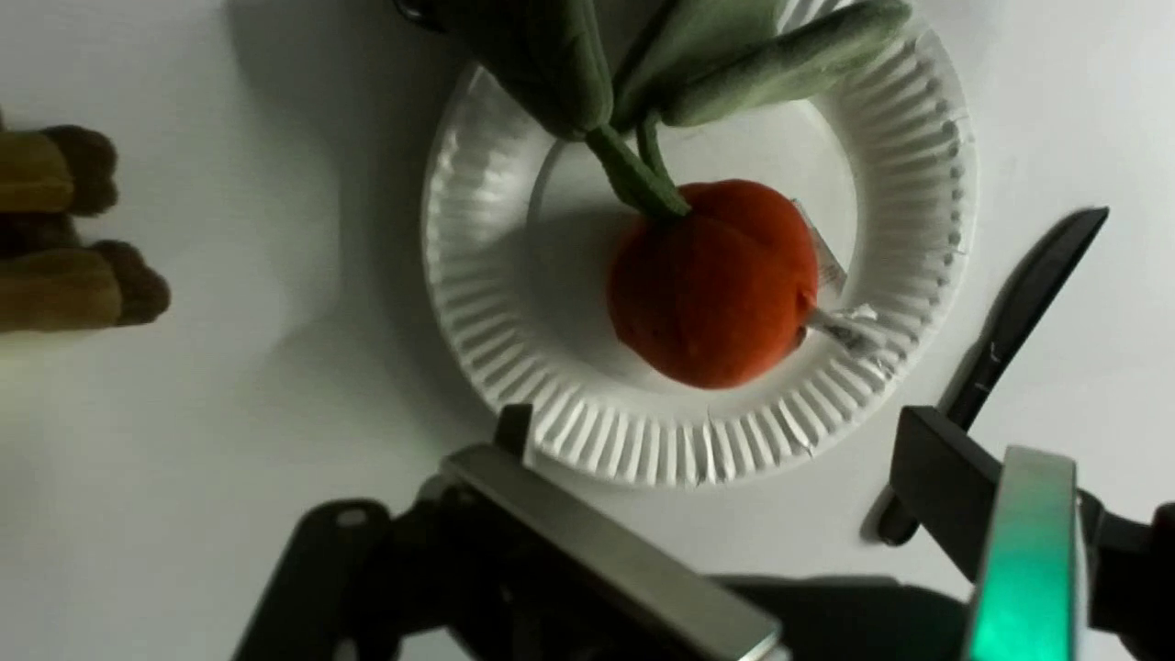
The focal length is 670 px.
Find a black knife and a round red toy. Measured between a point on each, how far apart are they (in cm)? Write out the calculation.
Black knife: pixel (1020, 312), depth ≈ 30.9 cm
Round red toy: pixel (716, 284), depth ≈ 21.6 cm
Difference in the image plane ≈ 15.7 cm
Depth difference = 30.9 - 21.6 = 9.3 cm
Straight-line distance = √(difference in the image plane² + depth difference²) = √(15.7² + 9.3²) = 18.2 cm
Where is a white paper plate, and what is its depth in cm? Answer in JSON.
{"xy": [660, 450], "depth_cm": 30.8}
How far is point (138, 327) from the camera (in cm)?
27.5
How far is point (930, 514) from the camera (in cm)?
14.6
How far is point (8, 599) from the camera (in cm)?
30.8
